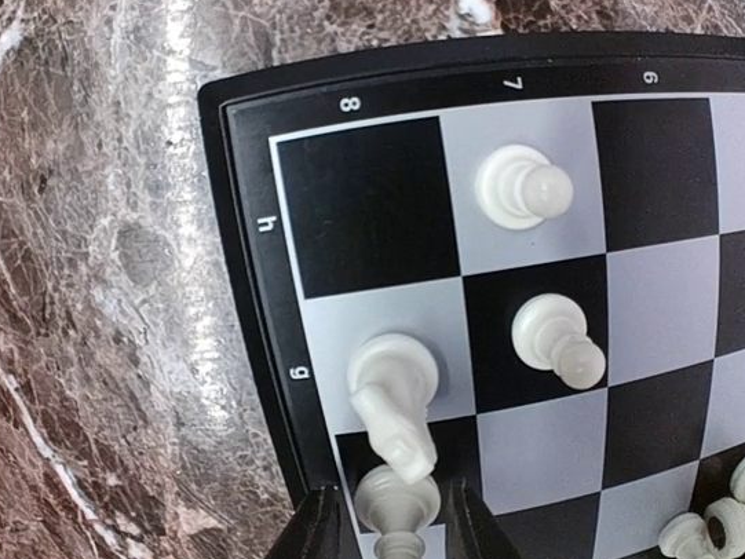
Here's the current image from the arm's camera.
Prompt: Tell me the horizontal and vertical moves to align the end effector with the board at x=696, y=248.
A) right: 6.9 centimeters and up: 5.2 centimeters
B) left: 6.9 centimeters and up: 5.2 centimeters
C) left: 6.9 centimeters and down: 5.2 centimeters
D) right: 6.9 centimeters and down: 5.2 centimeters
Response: A)

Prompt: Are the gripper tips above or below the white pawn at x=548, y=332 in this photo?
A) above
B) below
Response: B)

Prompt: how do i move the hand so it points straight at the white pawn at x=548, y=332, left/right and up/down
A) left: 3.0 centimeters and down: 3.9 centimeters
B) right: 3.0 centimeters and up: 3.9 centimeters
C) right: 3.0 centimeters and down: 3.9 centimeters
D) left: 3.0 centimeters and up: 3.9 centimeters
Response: B)

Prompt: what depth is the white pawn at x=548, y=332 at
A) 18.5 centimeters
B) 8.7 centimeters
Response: B)

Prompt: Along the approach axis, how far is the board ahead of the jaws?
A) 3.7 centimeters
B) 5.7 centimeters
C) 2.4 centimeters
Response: C)

